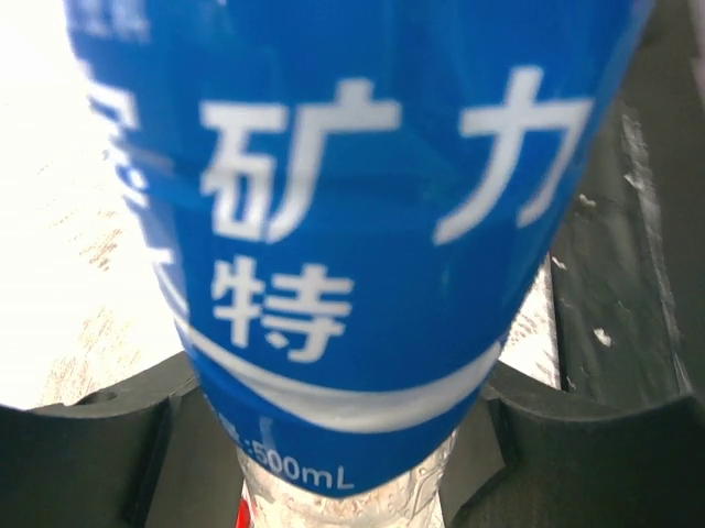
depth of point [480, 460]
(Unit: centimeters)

7.8

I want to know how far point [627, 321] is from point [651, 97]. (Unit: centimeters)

17.3

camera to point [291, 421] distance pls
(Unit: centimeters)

6.2

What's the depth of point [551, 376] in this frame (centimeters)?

25.8

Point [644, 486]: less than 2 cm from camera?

No.

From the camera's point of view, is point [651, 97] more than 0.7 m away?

No.

